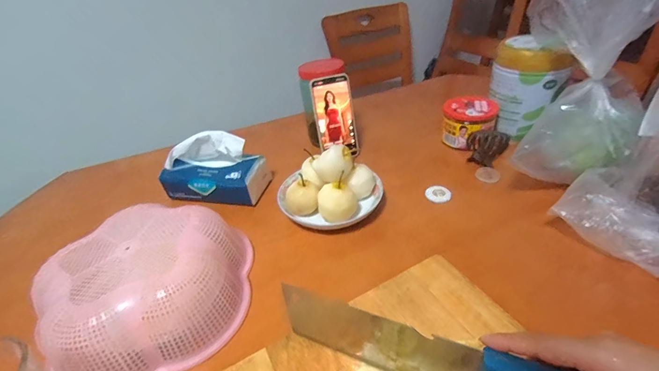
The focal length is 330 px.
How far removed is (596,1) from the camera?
0.432 m

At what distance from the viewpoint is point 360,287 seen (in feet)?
1.432

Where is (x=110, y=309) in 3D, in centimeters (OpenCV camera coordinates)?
(-21.9, 12.5, 33.2)

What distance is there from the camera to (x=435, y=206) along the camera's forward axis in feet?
1.780

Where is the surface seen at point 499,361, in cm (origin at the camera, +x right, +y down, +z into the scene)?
(12.6, 13.1, 24.6)

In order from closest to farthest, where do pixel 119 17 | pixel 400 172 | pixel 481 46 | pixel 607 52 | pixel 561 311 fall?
pixel 561 311, pixel 607 52, pixel 400 172, pixel 119 17, pixel 481 46

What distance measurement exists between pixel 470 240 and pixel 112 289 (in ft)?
1.486

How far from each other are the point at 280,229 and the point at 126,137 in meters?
1.162

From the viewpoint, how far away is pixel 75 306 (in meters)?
0.336

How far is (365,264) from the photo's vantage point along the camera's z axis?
457mm

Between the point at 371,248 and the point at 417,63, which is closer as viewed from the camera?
the point at 371,248

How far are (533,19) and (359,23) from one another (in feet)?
3.216

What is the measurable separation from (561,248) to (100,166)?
0.888m

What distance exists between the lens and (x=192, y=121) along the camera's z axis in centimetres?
147.4

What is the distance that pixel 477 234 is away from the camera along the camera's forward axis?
48.5 centimetres

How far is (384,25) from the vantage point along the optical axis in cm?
142.7

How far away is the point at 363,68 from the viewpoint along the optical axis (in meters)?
1.471

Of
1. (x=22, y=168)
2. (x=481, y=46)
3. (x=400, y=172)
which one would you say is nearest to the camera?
(x=400, y=172)

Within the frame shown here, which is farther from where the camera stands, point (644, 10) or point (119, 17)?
point (119, 17)

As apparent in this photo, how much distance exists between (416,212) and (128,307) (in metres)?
0.407

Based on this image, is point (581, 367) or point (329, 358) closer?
point (581, 367)

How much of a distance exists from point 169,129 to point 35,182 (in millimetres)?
493

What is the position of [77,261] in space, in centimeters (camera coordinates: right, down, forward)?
(-29.3, 8.8, 38.6)
